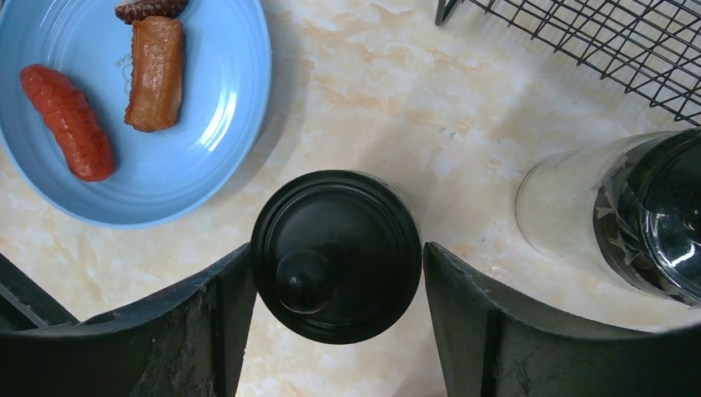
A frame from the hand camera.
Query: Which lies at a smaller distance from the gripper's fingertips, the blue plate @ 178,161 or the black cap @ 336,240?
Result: the black cap
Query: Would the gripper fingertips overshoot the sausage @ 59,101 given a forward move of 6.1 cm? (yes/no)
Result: no
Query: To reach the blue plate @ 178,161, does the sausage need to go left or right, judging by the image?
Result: right
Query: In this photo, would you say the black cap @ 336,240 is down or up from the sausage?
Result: down
